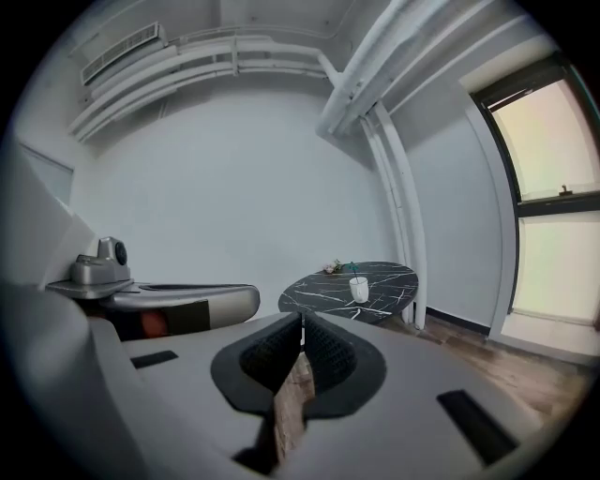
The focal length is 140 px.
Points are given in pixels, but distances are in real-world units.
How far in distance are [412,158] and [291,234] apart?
1281 mm

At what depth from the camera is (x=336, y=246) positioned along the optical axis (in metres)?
1.304

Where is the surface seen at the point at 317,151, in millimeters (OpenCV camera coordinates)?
(152, -890, 1286)

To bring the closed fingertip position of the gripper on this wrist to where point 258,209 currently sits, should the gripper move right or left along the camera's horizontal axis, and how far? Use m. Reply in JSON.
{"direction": "left", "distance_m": 0.356}

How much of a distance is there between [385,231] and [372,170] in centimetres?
72.3

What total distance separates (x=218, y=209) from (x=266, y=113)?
3.638 ft

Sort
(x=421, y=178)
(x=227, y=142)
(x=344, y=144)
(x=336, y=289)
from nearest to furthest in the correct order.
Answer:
(x=336, y=289) < (x=421, y=178) < (x=227, y=142) < (x=344, y=144)

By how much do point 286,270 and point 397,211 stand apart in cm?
107.6

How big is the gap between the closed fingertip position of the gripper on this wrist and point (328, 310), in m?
0.563

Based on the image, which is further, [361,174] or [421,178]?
[361,174]

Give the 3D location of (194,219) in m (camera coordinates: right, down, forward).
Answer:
(-0.883, -0.165, 0.996)

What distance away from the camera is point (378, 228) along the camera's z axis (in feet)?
4.734

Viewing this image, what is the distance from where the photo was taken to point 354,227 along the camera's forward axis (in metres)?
1.363

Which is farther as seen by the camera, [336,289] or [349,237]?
[349,237]

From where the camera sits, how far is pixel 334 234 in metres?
1.301

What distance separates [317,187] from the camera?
127.3 centimetres

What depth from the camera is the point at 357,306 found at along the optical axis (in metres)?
0.561

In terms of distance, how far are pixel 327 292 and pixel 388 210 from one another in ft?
3.776

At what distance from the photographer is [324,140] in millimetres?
1314

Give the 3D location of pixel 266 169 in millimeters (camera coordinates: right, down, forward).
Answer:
(-312, -624, 1157)

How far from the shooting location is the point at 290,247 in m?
1.196

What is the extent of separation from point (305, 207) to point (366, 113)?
1080 mm

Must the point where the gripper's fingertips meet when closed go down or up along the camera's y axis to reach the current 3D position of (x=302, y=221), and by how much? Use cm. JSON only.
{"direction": "up", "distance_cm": 21.2}

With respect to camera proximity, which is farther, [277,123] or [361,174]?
[361,174]

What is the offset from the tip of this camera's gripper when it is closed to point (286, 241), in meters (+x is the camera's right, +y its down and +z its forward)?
(-0.126, -0.040, 1.081)

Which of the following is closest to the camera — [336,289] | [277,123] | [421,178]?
[336,289]

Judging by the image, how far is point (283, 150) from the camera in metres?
1.199
